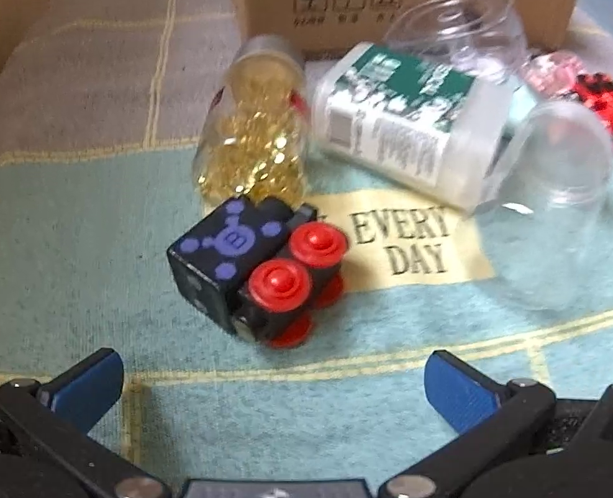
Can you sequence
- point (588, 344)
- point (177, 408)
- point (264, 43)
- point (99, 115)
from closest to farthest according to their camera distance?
1. point (177, 408)
2. point (588, 344)
3. point (264, 43)
4. point (99, 115)

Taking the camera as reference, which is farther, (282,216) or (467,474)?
(282,216)

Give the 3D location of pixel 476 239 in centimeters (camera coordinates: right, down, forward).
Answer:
(7.5, -0.4, 19.6)

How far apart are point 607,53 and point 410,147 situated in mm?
312

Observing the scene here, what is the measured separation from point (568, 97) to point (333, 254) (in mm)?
201

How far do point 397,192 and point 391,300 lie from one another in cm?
5.8

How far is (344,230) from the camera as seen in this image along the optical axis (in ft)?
0.641

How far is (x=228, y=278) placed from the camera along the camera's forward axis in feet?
0.474

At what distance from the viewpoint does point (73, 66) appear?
0.263m

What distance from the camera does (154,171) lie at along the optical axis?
8.33 inches

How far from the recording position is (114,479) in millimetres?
61

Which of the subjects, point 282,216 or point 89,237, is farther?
point 89,237

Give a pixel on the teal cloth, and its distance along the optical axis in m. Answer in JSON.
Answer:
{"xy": [32, 262], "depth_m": 0.175}

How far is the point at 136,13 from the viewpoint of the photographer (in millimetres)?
312

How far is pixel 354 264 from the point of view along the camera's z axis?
18.4 centimetres

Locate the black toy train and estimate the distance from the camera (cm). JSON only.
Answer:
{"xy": [259, 277], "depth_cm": 14.5}

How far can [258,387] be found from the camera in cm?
15.1

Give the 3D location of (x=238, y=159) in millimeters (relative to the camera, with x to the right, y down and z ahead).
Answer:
(-27, -36, 182)

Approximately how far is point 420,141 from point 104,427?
6.30 inches
